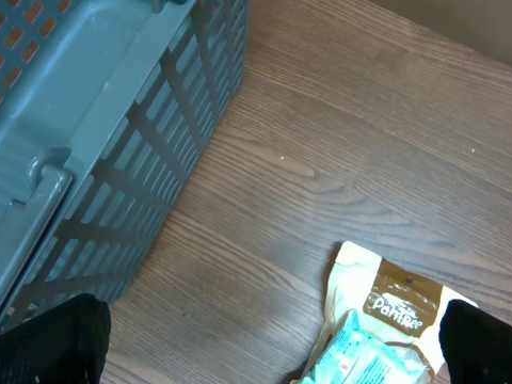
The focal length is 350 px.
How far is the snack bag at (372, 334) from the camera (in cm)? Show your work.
True size ≈ 12.8 cm
Endpoints: (325, 312), (441, 366)
Size in the image = √((441 - 325)² + (366 - 312)²) = 128 px
Depth = focal length · true size / size in the image = 350 · 12.8 / 128 = 35.0 cm
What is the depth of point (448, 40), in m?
0.464
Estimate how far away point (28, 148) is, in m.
0.402
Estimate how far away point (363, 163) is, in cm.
42.7
